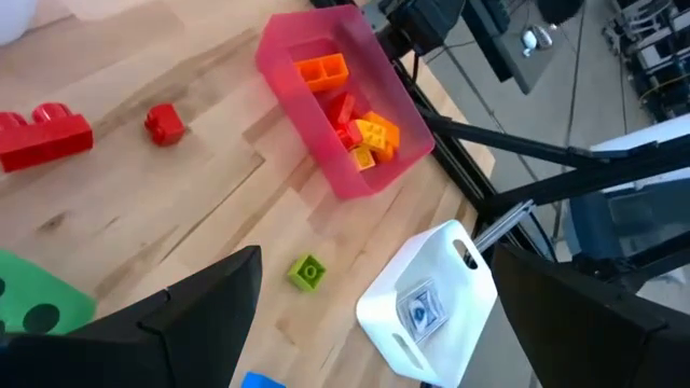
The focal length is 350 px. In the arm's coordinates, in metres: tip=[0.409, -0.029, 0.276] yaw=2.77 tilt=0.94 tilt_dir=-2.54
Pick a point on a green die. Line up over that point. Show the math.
Green die: at (33, 306)
Going straight down, the gripper lands at: (168, 309)
Offset right in the picture: about -0.091 m
Offset up in the picture: about -0.007 m
Picture right, in the arm's axes = (cos(yaw), sin(yaw)) = (cos(2.77), sin(2.77)) = (-0.932, 0.363)
Picture up, in the arm's axes = (-sin(yaw), cos(yaw)) = (-0.363, -0.932)
Move = offset right * picture right + offset up * picture up = -0.091 * (-0.932, 0.363) + (-0.007) * (-0.363, -0.932) = (0.087, -0.027) m
New position = tip + move = (0.409, -0.029) + (0.087, -0.027) = (0.496, -0.056) m
Length of the move = sqrt(0.087^2 + (-0.027)^2) = 0.091 m
Already lined up (within 0.02 m)? 0.091 >= 0.02, so no
